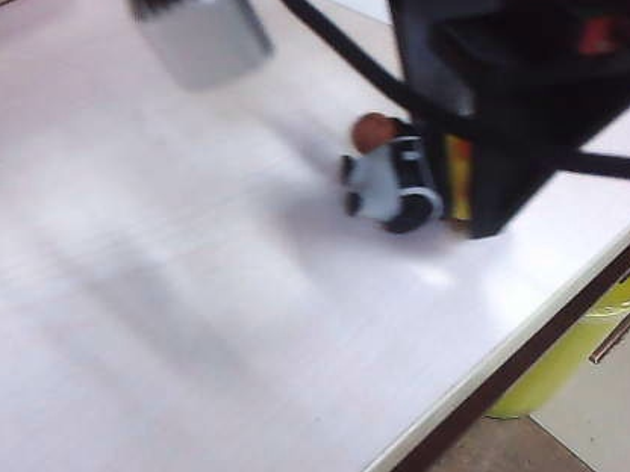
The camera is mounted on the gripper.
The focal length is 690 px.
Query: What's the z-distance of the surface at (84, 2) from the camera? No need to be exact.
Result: Approximately 0.30 m
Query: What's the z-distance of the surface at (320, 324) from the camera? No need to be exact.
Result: Approximately 0.21 m
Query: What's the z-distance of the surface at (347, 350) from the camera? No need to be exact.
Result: Approximately 0.20 m
